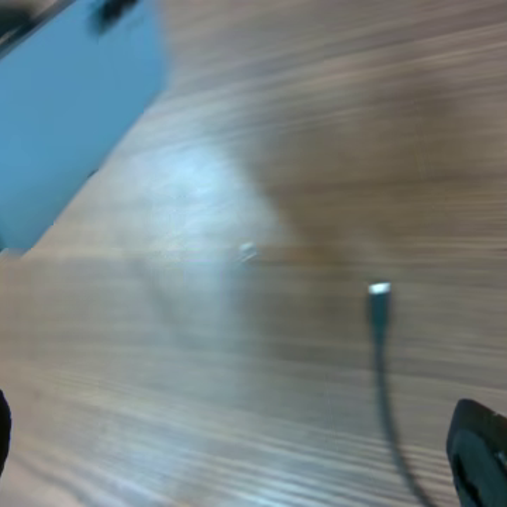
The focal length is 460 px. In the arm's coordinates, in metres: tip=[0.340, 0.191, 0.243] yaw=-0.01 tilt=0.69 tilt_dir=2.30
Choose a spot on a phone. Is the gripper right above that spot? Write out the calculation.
Phone: pixel (13, 134)
Spot straight below the gripper: (408, 323)
Error right in the image ≈ -0.110 m
Error up in the image ≈ 0.084 m
Image right, in the arm's axes = (cos(yaw), sin(yaw)) = (cos(-0.01), sin(-0.01)) = (1.000, -0.010)
Image up, in the arm's axes = (-sin(yaw), cos(yaw)) = (0.010, 1.000)
Move = error right * image right + error up * image up = -0.110 * (1.000, -0.010) + 0.084 * (0.010, 1.000) = (-0.109, 0.085) m
Target = tip + move = (0.340, 0.191) + (-0.109, 0.085) = (0.231, 0.276) m
Length of the move = sqrt((-0.109)^2 + 0.085^2) = 0.138 m
Lined up (within 0.02 m)? 0.138 >= 0.02, so no
